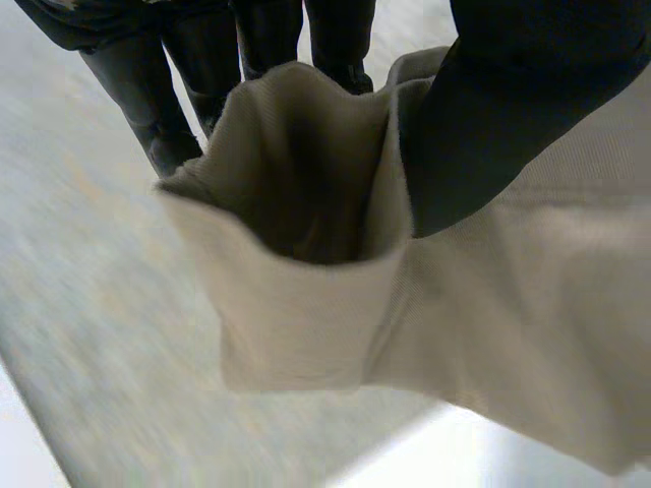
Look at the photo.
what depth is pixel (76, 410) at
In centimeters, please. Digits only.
58.6
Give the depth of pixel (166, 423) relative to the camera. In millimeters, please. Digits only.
596
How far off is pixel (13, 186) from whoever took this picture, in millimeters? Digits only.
615
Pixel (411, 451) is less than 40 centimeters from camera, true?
nope
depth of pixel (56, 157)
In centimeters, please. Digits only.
62.4
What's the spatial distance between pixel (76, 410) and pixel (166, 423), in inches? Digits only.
5.2
